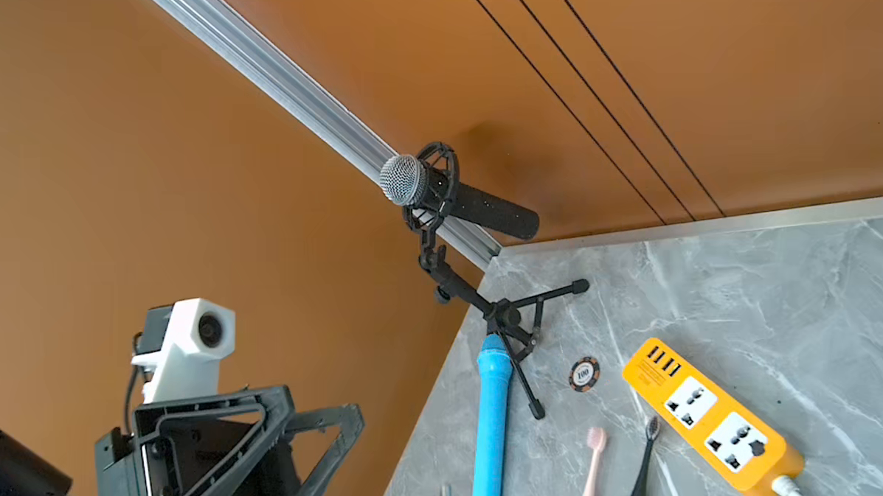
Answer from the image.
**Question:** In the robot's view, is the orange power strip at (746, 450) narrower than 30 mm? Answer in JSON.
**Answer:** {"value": false}

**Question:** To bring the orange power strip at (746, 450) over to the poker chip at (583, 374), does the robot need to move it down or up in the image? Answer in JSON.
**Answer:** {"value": "up"}

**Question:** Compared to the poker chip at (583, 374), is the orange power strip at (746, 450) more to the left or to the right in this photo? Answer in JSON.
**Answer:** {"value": "right"}

